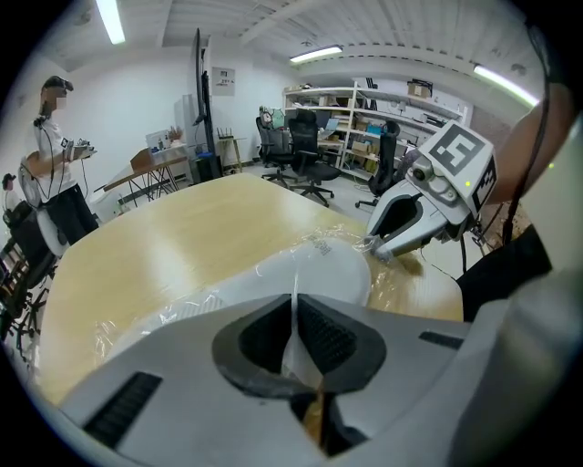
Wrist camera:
Query: For pixel (209, 238) and the white flat slipper at (319, 270), which is farther from the camera? Answer in JSON.
Result: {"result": "pixel (209, 238)"}
Query: how far away is pixel (263, 134) from the camera in this shot
I need it in centimetres. Answer in JSON.
Result: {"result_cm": 175}
Query: Determine whether pixel (273, 102) is positioned at a distance of less than 630 centimetres from the camera. Answer in JSON.
Result: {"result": true}
